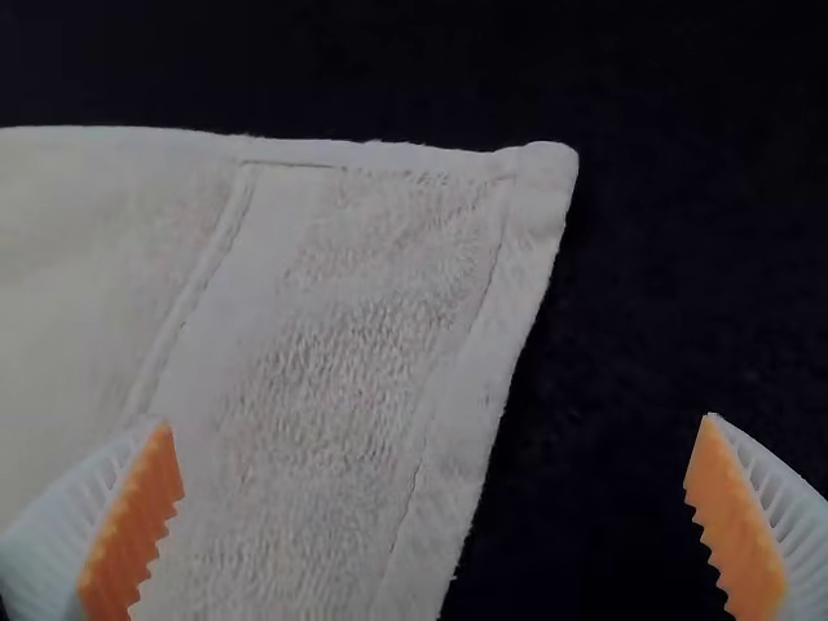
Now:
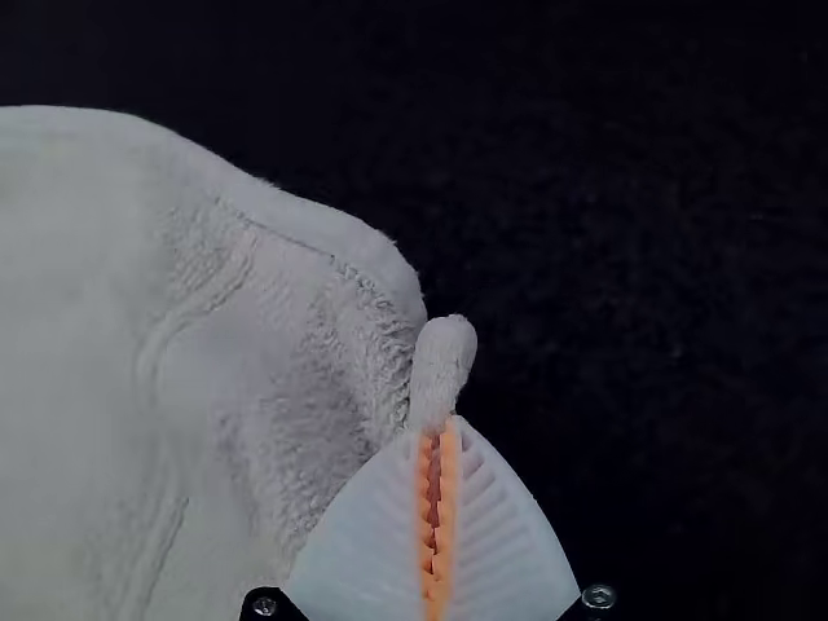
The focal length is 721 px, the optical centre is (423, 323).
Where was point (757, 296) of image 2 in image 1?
[635, 220]
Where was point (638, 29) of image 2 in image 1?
[529, 19]
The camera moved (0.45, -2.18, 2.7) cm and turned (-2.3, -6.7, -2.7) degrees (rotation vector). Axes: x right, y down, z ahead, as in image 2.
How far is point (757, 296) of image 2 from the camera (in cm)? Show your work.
Same point in image 1: (635, 220)
Lens distortion: too large to triangulate
Depth by eye: about 12.1 cm
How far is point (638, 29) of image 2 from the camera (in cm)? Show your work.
Same point in image 1: (529, 19)
Lens distortion: too large to triangulate
Depth by eye: about 14.7 cm
